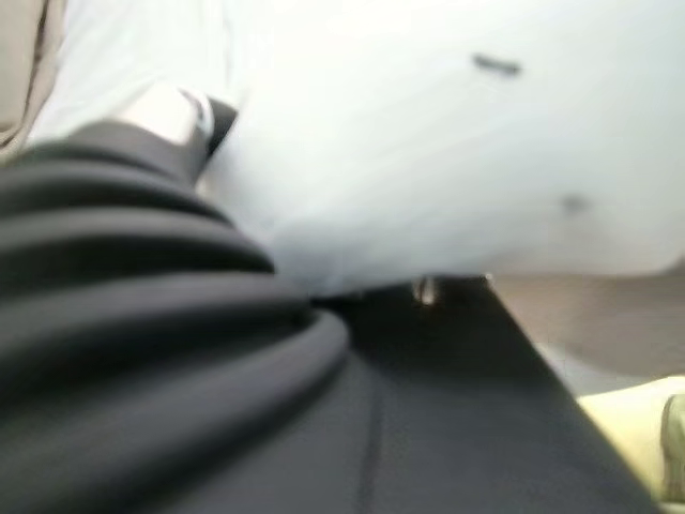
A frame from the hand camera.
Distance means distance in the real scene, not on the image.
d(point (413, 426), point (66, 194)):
2.7 in
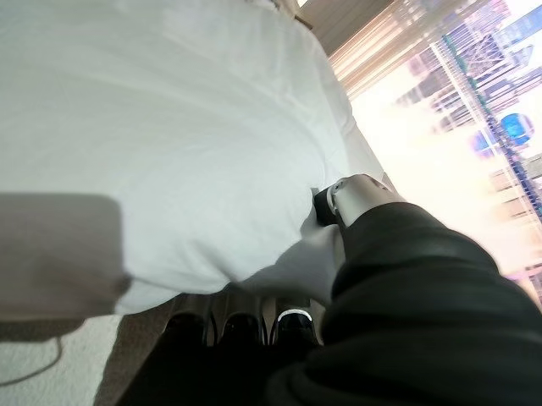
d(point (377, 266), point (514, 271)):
154.8 in
